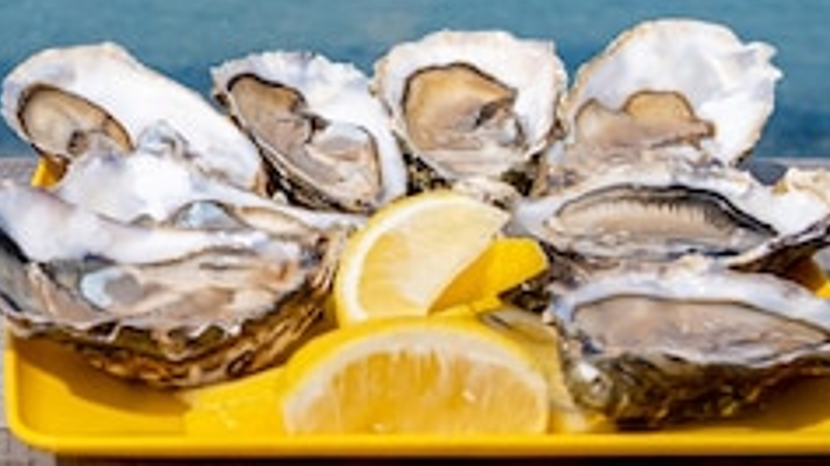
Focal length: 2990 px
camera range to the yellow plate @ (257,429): 0.677 metres.
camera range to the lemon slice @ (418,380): 0.668 metres.
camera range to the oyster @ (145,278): 0.735 metres.
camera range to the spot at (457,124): 0.871 metres.
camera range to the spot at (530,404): 0.672 metres.
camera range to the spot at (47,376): 0.693 metres.
